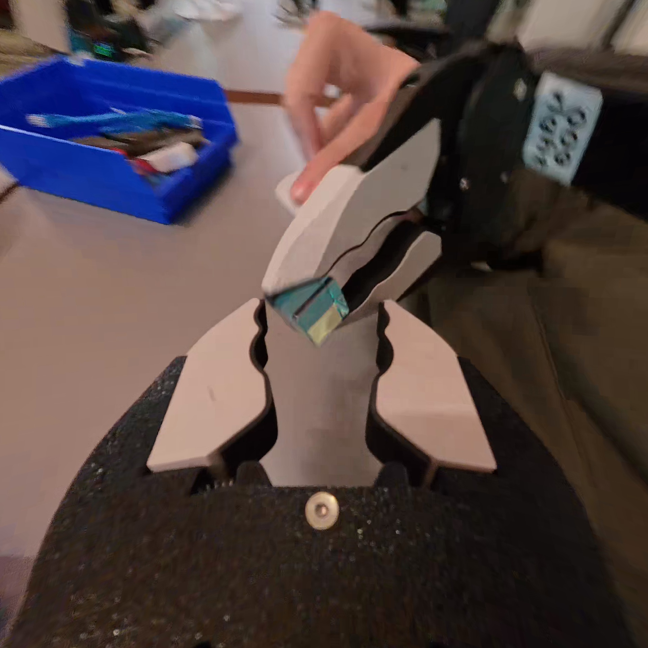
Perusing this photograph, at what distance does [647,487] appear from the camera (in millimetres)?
169

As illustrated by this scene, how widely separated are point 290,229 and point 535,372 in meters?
0.211

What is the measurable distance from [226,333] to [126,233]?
0.382 metres

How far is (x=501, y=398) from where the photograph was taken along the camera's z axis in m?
0.076

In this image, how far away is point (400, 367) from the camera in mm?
86

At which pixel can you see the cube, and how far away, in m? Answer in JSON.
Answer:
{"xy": [310, 310], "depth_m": 0.117}

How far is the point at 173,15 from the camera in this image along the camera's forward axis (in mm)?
887

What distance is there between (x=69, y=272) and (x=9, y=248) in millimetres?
101

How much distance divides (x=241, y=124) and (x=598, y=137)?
1.984ft

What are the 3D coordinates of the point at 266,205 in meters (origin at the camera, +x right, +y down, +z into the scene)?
(-0.087, -0.179, 0.412)

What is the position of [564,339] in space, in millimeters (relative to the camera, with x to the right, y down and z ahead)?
(172, 11, 194)

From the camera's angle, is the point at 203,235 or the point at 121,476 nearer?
the point at 121,476

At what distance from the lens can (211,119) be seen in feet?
1.428

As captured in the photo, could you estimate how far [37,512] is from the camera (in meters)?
0.207

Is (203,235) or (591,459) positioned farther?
(203,235)

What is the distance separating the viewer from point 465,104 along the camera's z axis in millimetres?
109

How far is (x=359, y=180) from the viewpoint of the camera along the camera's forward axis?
0.322 feet

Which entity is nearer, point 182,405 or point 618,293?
point 182,405
